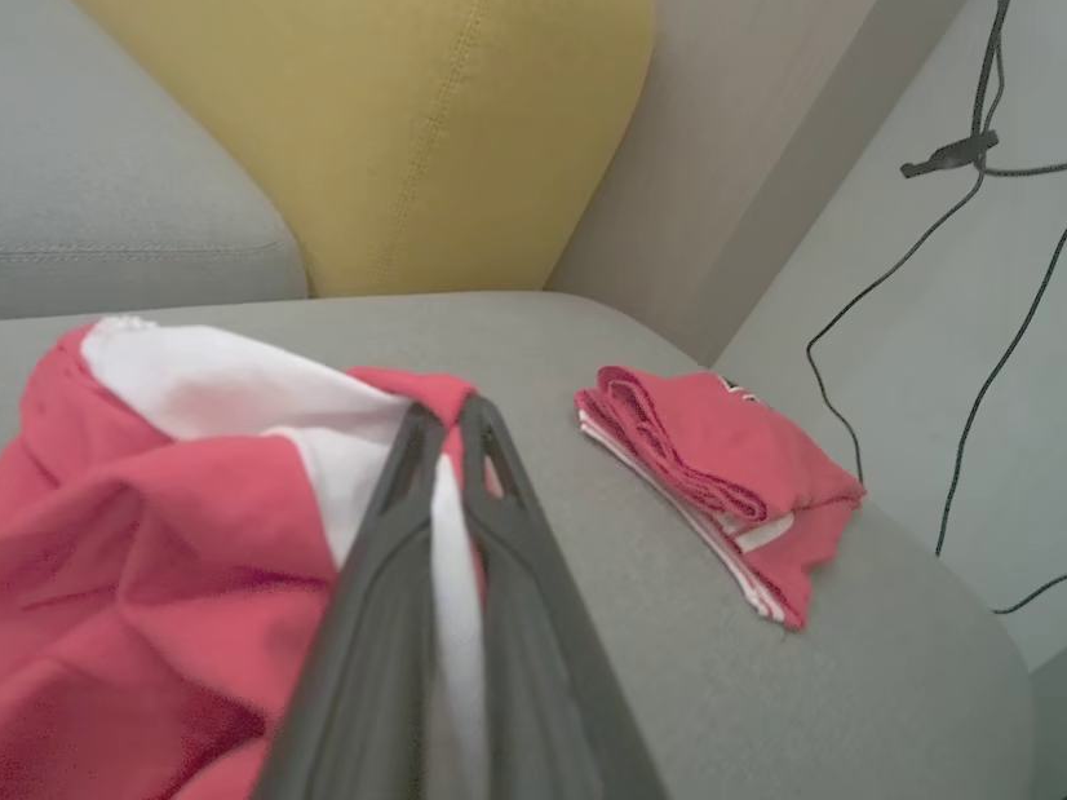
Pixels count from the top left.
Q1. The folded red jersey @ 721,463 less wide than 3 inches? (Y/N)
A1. N.

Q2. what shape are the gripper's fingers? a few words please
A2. long and tapered, narrowing at the tips

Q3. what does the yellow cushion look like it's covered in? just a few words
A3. smooth fabric or soft leather

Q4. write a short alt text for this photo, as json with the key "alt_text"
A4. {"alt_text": "a dark gripper pinching a red and white garment on a grey sofa, with a folded red garment nearby"}

